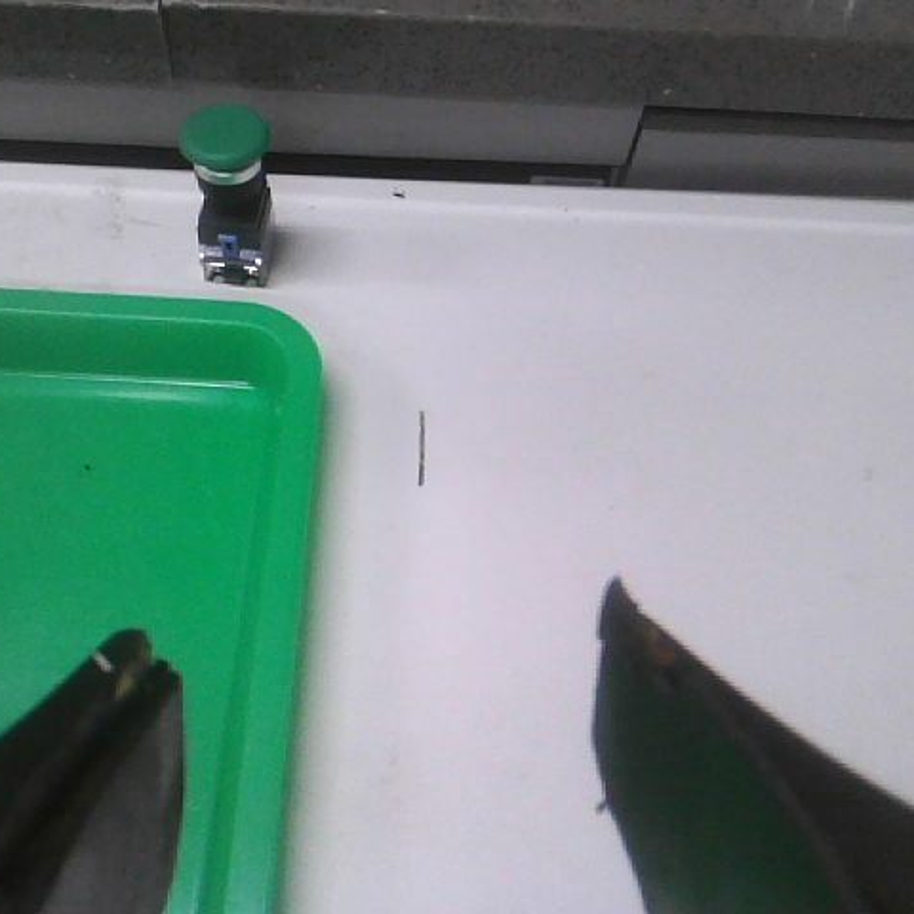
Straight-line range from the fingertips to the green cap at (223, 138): 318 mm.
